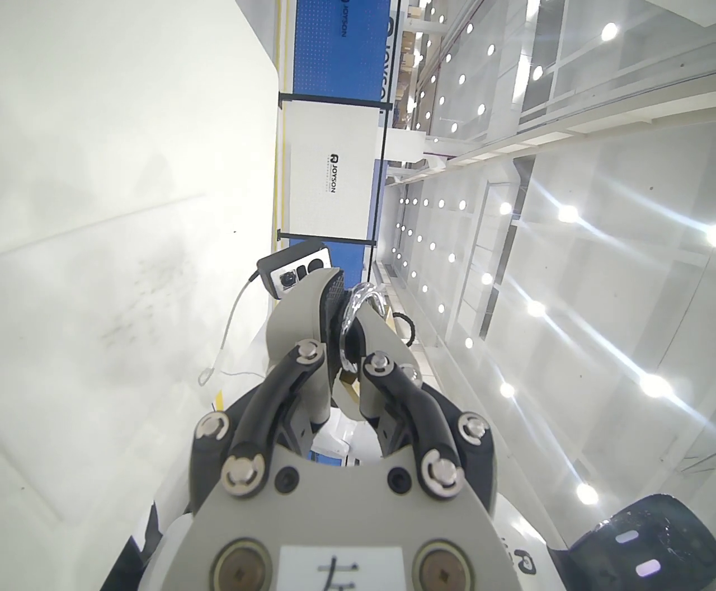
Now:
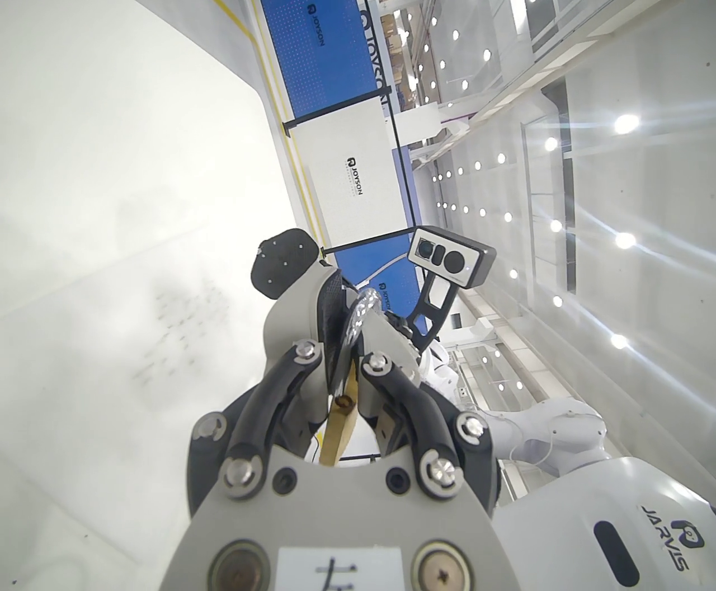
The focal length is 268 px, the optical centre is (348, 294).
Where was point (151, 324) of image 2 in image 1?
[127, 288]
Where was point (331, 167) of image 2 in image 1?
[313, 156]
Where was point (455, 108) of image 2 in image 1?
[439, 145]
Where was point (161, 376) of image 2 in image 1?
[123, 342]
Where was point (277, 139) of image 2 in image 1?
[268, 105]
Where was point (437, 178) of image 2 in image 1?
[404, 201]
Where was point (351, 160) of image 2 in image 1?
[334, 156]
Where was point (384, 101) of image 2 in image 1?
[381, 112]
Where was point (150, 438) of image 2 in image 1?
[100, 401]
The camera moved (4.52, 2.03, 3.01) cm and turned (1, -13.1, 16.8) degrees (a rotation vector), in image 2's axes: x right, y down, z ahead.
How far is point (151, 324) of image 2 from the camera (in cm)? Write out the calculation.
In image 1: (127, 288)
Lens distortion: too large to triangulate
Depth by eye ≈ 23.1 cm
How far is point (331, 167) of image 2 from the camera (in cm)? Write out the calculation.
In image 1: (313, 156)
Lens distortion: small
Corrected for the turn = (313, 156) rotated by (-1, 13.1, -16.8) degrees = (337, 171)
Disparity in x = 337 - 331 = 6 px, too small to triangulate
Depth by eye ≈ 282.9 cm
